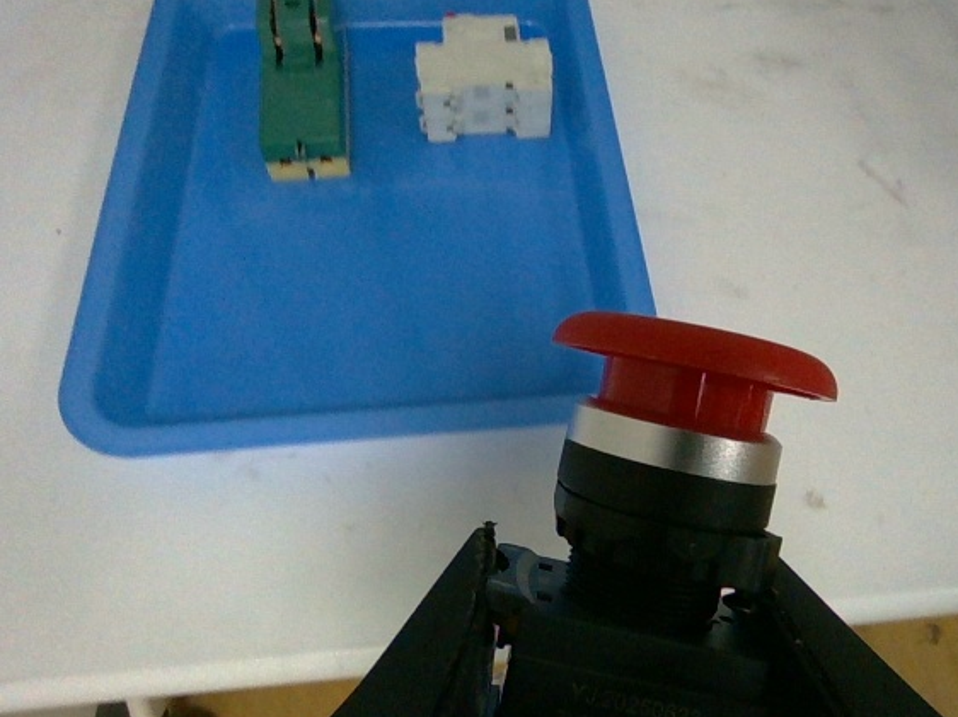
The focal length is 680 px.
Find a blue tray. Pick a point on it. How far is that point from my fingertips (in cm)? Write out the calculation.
Where the fingertips would meet: pixel (604, 533), depth ≈ 10.2 cm
Blue tray: pixel (384, 302), depth ≈ 34.4 cm
Forward = object depth − fingertip depth = 34.4 − 10.2 = 24.2 cm
Right of the fingertips ≈ -9.0 cm
Down from the fingertips ≈ -6.6 cm
Distance = √(forward² + right² + down²) = √(24.2² + (-9.0)² + (-6.6)²) = 26.6 cm
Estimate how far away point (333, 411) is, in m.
0.317
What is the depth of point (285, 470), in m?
0.306
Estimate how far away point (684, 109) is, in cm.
42.9
